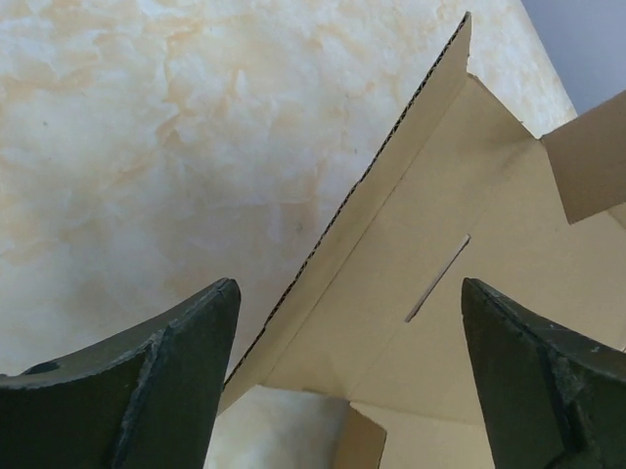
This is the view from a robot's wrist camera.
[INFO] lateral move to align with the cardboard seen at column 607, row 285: 185 mm right
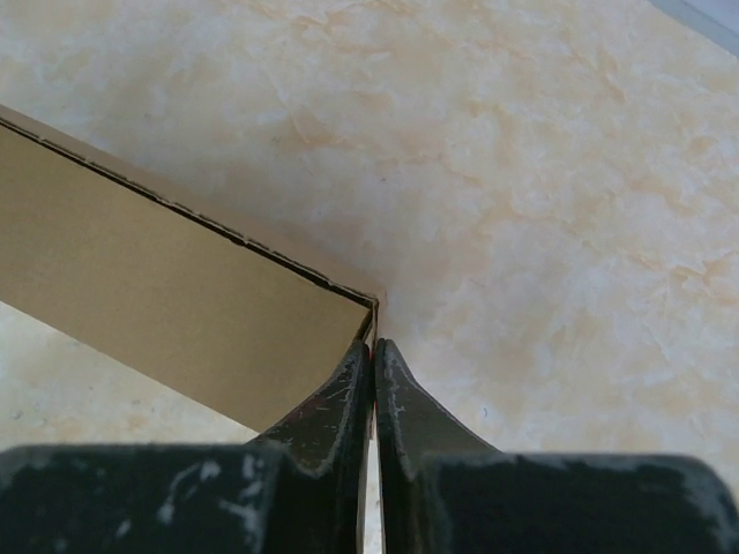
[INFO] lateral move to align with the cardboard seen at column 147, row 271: 82 mm left
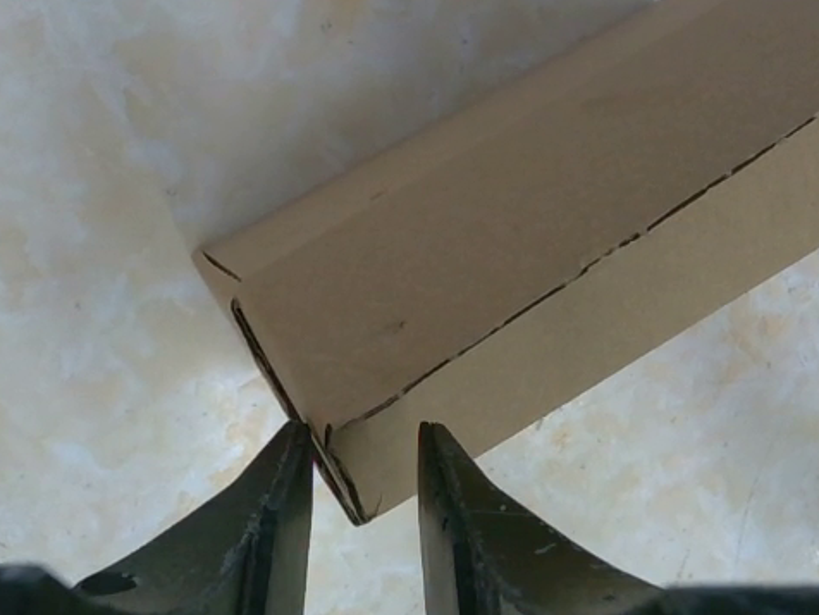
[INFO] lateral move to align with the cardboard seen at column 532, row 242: 37 mm right
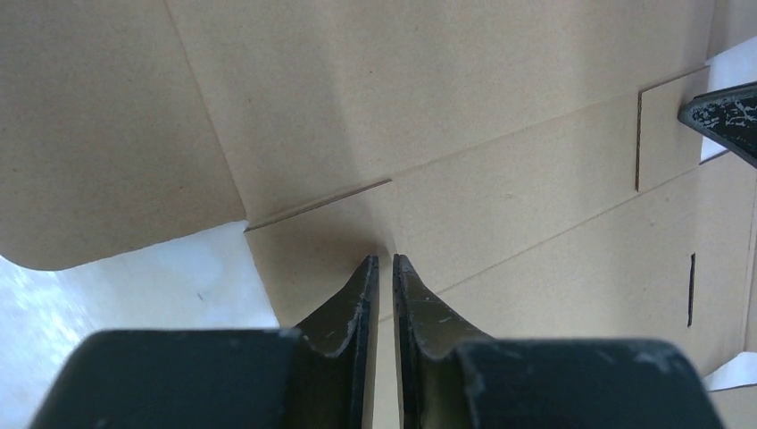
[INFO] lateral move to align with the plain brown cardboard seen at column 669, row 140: 155 mm right
